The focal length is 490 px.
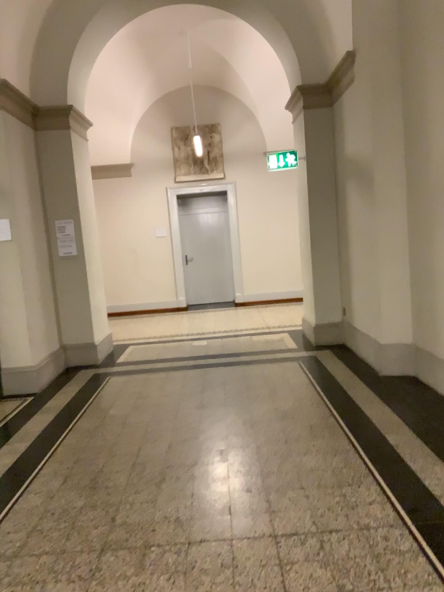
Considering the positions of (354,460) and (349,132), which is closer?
(354,460)

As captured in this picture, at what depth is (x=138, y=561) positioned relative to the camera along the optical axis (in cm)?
217

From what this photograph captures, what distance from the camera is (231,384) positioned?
467 cm

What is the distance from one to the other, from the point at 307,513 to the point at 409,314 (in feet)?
8.35

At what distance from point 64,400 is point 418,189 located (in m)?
3.59

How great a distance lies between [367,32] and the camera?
435cm

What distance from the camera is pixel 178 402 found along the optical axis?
4242 mm

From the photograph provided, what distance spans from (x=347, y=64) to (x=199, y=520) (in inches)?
175

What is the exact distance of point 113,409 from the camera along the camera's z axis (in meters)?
4.18

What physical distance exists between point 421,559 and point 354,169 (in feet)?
11.9

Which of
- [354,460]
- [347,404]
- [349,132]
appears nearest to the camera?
[354,460]

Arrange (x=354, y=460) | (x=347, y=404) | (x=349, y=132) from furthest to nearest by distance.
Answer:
(x=349, y=132)
(x=347, y=404)
(x=354, y=460)

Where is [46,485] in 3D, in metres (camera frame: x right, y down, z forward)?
(-1.03, 1.16, 2.92)

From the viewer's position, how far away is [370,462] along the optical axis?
9.55 feet

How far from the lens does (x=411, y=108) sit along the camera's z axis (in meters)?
4.03

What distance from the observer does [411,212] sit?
427cm

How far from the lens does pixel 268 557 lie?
213cm

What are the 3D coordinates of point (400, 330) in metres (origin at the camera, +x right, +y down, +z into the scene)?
(1.66, 0.38, 4.55)

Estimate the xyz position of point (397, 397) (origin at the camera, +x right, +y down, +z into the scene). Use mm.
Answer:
(1412, 865, 3938)

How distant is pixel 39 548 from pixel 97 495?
49cm

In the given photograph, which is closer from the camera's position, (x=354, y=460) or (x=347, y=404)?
(x=354, y=460)

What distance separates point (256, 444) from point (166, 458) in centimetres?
60
